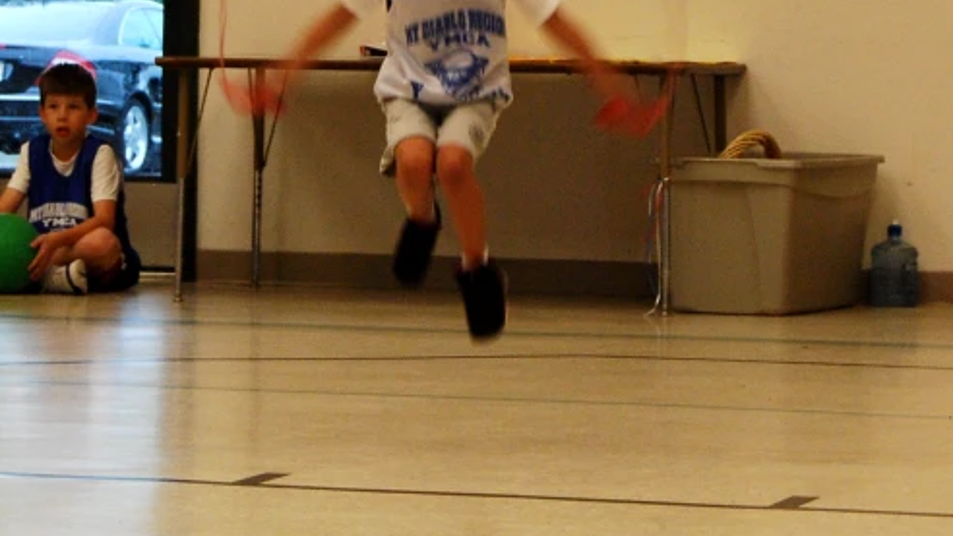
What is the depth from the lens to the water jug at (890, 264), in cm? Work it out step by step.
Edges: (893, 221), (894, 307)
True span parallel to the image plane ≈ 27.1 cm
Span in the image = √((894 − 893)² + (307 − 221)²) = 86 px
Focal length ≈ 3880 px
Depth = focal length × true span / span in the image = 3880 × 27.1 / 86 = 1222.7 cm
